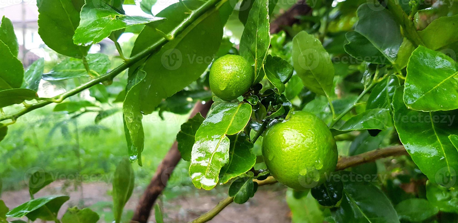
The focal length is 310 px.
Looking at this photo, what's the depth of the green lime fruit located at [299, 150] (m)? I'd estimate 0.191 metres.
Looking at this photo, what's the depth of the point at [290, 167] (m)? I'd estimate 0.190 metres.
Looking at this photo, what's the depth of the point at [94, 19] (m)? I'd estimate 0.177 metres.
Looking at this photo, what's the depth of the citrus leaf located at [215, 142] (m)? I'd estimate 0.166 metres.
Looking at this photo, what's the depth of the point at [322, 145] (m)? I'd estimate 0.196 metres.
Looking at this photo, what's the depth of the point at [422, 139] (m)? I'd estimate 0.199 metres.
